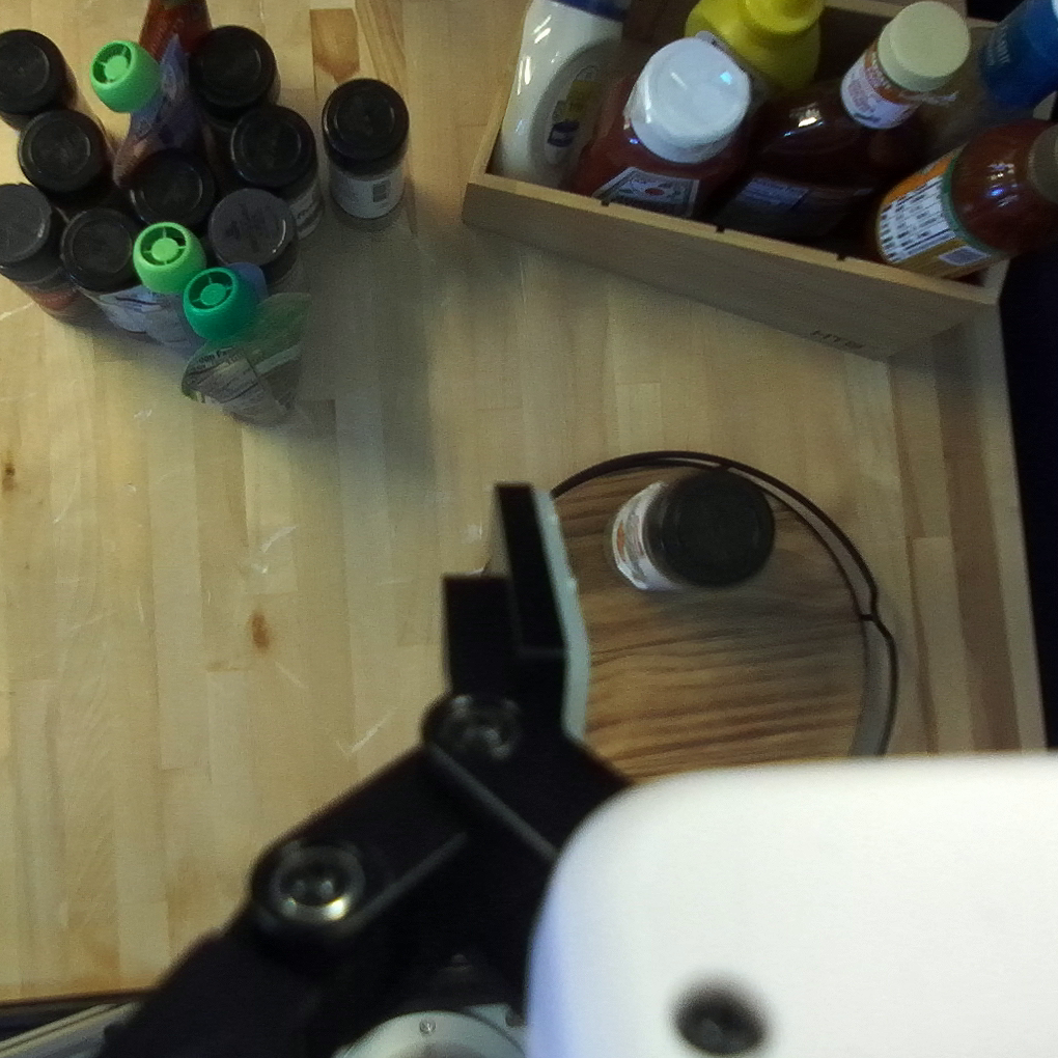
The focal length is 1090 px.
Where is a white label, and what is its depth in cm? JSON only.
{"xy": [660, 193], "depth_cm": 57.5}
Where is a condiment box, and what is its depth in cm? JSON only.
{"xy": [861, 306], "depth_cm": 58.9}
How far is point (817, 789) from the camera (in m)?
0.078
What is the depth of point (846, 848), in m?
0.074
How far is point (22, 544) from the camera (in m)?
0.636
